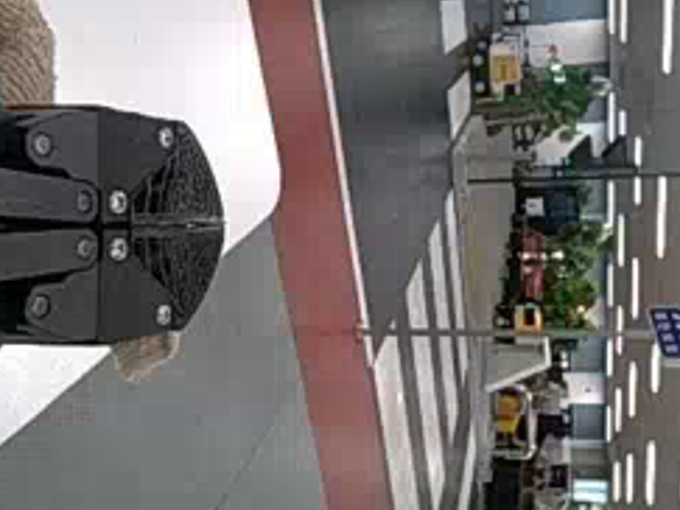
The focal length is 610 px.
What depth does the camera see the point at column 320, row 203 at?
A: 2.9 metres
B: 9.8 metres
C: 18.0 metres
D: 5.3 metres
A
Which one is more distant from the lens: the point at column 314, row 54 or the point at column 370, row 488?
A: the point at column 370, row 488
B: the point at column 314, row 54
A
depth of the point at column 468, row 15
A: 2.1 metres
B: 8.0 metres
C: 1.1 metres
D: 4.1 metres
B
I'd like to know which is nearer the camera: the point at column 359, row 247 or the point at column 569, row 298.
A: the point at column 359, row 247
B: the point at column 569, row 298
A
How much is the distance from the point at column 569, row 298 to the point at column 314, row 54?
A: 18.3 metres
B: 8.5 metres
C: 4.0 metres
B
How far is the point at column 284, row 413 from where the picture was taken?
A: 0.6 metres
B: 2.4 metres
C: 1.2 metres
B
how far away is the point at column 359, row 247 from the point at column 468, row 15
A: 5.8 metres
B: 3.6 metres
A
